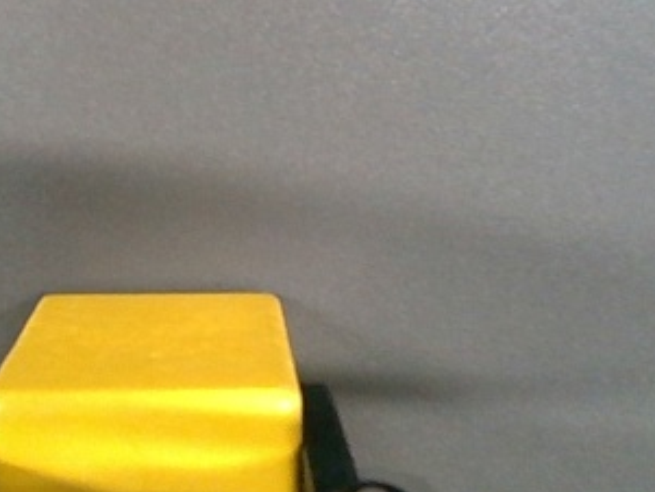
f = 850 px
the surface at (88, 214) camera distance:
167 mm
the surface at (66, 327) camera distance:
146 mm
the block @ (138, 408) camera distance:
123 mm
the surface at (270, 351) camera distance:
141 mm
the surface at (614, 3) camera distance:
174 mm
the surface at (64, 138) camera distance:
163 mm
